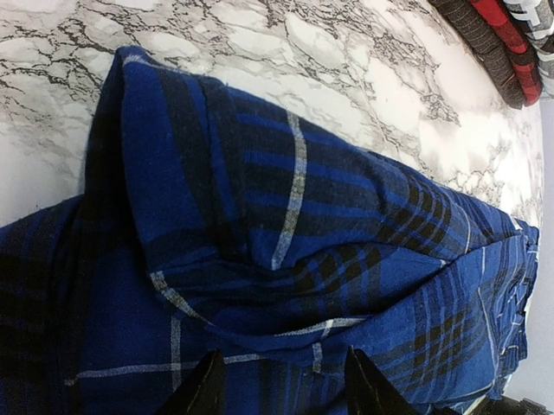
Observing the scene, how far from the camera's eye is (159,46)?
0.312 ft

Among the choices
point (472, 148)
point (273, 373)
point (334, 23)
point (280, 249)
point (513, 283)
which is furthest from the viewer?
point (513, 283)

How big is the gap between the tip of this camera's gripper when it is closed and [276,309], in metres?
0.02

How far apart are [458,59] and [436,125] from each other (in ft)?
0.34

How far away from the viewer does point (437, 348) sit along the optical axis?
121 mm

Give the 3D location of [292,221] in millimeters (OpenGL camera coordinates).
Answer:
(2, -2, -73)

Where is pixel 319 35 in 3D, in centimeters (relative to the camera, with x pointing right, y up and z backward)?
(2.0, 9.4, -13.5)

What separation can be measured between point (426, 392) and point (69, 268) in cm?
16.7

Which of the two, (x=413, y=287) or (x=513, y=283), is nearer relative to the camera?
(x=413, y=287)

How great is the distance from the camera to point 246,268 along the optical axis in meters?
0.08

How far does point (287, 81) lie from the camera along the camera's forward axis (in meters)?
0.13

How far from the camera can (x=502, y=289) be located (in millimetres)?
208

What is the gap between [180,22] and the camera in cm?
9.8

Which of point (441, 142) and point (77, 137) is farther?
point (441, 142)

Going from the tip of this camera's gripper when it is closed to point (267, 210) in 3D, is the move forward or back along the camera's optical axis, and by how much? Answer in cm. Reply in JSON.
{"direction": "back", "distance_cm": 2.3}

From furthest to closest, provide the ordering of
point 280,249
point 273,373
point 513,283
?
point 513,283 → point 273,373 → point 280,249

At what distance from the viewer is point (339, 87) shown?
0.468 ft

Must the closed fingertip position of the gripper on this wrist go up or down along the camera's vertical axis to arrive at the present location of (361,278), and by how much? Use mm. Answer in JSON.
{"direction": "up", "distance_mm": 29}

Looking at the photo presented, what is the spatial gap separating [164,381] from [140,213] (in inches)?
2.64

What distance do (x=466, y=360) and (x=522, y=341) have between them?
428 millimetres

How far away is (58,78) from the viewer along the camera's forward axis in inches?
3.00

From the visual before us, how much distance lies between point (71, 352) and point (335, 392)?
5.11 inches

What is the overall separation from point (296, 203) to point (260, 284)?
0.03 metres

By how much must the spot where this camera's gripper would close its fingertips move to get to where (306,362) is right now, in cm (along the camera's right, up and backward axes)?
(0.9, -0.6, -1.2)

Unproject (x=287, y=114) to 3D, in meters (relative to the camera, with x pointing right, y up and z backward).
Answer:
(0.001, 0.025, -0.072)

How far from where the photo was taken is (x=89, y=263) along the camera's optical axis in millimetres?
64

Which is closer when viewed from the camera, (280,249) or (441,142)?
(280,249)
